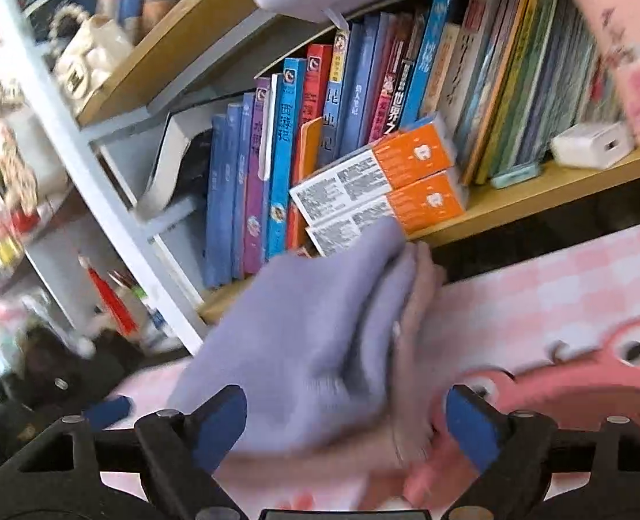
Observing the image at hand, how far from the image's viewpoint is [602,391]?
15.8 cm

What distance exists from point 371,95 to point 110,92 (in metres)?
0.278

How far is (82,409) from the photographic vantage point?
21.28 inches

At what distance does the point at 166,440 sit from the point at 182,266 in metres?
0.472

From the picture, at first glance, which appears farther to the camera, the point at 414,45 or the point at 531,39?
the point at 414,45

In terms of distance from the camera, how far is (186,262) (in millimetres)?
535

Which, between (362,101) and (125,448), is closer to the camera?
(125,448)

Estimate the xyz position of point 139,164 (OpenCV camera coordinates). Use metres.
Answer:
(-0.244, -0.131, 0.538)

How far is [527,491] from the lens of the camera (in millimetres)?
58

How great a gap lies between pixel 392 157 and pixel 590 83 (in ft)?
0.607

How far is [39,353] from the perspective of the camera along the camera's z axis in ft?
1.789

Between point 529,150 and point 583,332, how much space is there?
0.633 ft

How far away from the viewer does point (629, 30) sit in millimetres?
200

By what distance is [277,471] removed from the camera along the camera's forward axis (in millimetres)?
213

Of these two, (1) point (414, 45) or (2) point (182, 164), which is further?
(2) point (182, 164)

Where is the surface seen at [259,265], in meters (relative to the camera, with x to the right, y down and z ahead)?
(-0.073, 0.006, 0.518)

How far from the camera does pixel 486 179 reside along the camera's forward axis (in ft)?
1.184
